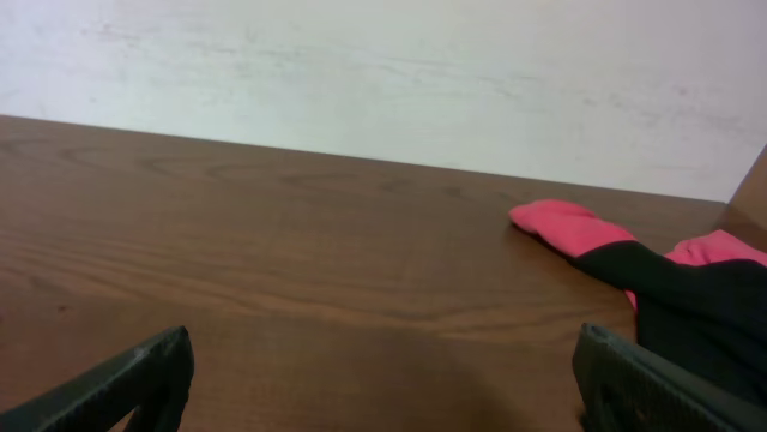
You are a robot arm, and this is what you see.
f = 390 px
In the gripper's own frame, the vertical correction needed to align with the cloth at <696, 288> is 5.5 in down.
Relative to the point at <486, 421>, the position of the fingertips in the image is higher.
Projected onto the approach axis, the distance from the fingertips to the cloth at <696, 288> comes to 8.9 in.
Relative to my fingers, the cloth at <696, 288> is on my right.
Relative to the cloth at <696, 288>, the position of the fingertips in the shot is lower.
